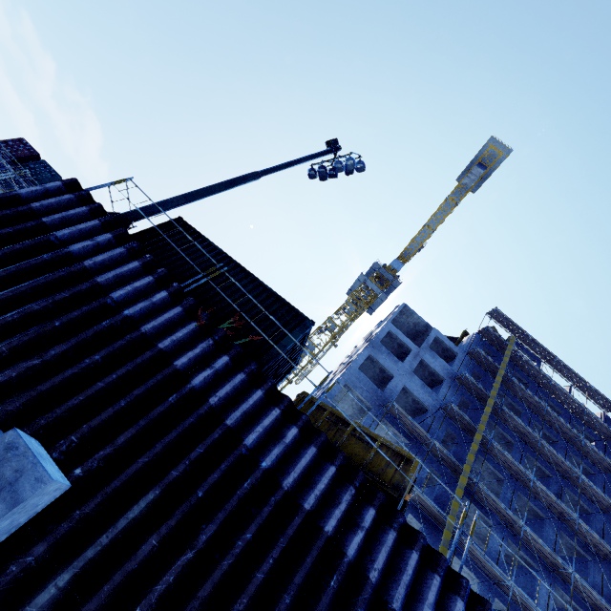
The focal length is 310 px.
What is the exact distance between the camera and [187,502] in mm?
4797

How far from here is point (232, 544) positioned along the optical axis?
472 cm

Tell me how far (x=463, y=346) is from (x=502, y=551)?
1792cm

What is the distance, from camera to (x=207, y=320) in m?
6.68

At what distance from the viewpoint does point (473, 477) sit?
22.4m

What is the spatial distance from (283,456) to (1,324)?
5.50 meters

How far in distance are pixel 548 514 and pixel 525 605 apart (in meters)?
7.99

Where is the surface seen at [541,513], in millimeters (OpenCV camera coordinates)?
(18973, 16674, 24531)

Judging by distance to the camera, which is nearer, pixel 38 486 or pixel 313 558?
pixel 38 486

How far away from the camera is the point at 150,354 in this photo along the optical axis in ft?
19.2

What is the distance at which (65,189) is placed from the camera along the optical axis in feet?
24.4

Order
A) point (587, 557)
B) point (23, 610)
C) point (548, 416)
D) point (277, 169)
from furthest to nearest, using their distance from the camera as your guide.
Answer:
point (548, 416) → point (587, 557) → point (277, 169) → point (23, 610)

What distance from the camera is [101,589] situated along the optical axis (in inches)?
158

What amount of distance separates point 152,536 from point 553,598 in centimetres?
3070

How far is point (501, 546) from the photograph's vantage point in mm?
21703

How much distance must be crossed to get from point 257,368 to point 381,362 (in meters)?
22.9

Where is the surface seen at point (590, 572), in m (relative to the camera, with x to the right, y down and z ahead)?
(21.72, 20.33, 23.28)

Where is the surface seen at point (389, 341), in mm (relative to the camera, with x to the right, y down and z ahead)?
(8673, 3717, 31719)

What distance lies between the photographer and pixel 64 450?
4.68 m

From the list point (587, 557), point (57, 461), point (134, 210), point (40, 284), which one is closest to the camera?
point (57, 461)

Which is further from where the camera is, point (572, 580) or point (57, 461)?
point (572, 580)

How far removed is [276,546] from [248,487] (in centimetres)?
96
